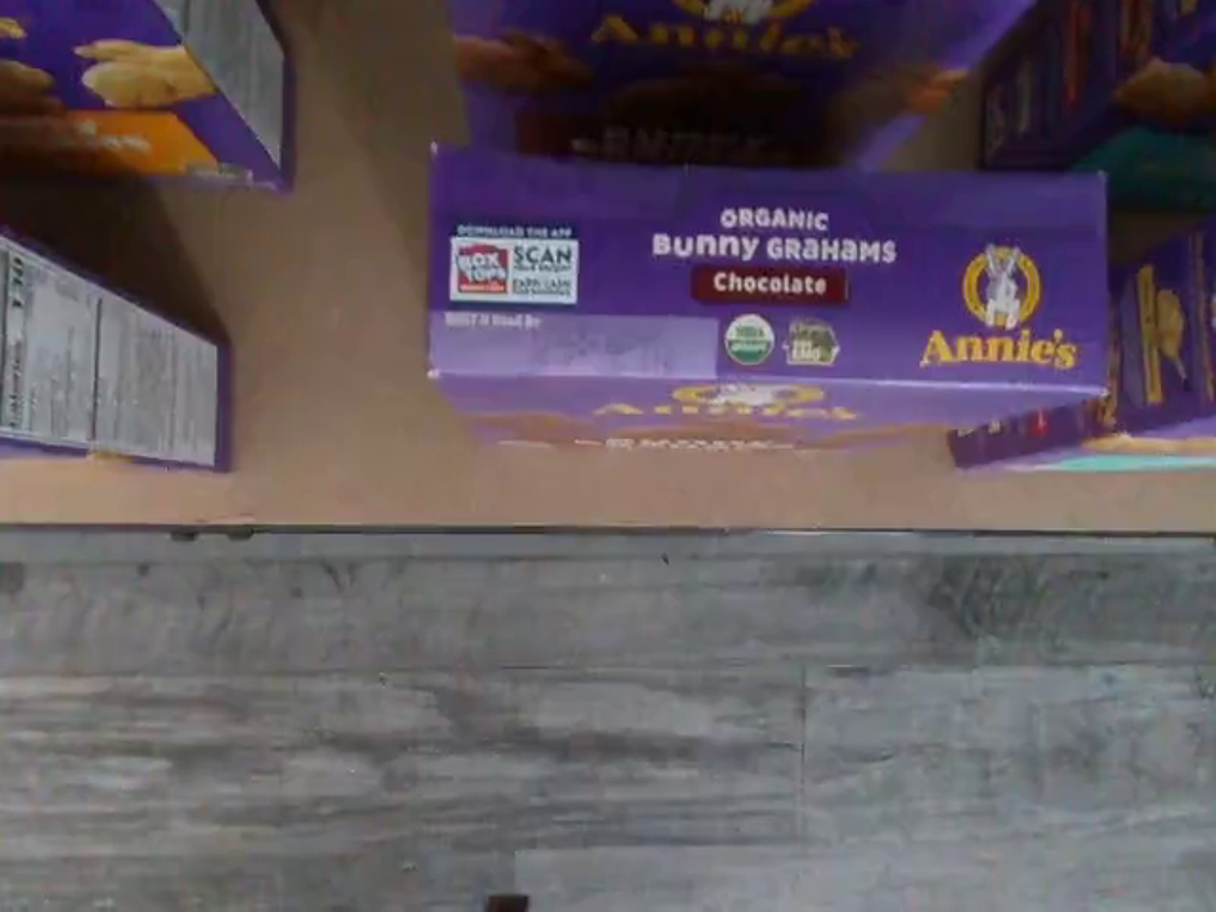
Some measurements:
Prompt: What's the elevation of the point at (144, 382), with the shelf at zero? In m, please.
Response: 0.093m

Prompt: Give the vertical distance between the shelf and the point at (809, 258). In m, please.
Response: 0.204m

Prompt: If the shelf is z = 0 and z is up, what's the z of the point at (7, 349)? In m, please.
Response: 0.177m

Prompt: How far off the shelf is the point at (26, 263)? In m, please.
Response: 0.169m

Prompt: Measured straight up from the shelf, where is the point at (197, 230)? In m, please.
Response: 0.000m

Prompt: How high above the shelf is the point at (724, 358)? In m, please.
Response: 0.202m

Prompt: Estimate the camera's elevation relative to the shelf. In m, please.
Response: 0.426m

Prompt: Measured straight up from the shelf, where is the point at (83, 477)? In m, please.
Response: 0.000m

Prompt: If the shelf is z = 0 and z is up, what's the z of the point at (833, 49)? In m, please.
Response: 0.139m

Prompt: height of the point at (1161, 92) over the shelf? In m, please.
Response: 0.107m

